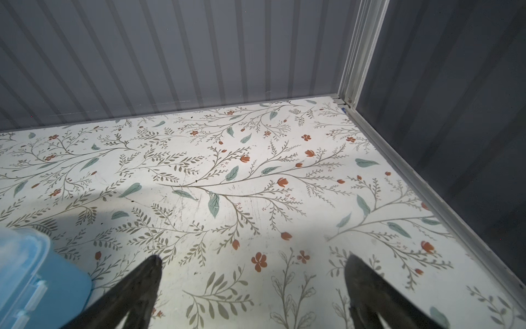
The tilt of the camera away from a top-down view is 46 deg.
